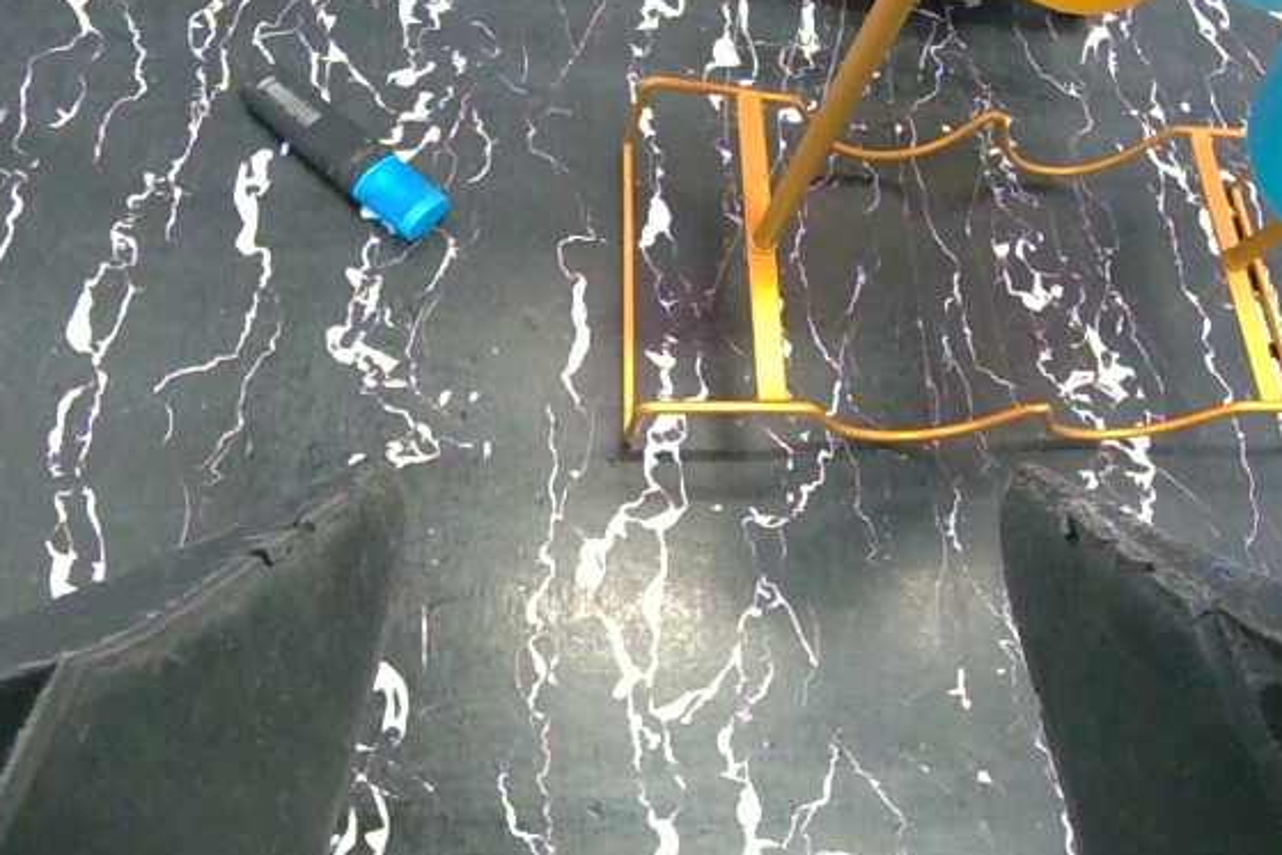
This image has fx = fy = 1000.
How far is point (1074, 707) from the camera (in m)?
0.119
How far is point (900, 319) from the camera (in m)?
0.470
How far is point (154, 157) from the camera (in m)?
0.427
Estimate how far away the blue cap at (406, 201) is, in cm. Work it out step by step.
Real size ≈ 3.7 cm
Edges: (368, 171), (434, 224)
Size in pixels = √((434 - 368)² + (224 - 171)²) = 85 px
Depth = focal length × real size / size in pixels = 1000 × 3.7 / 85 = 43.5 cm
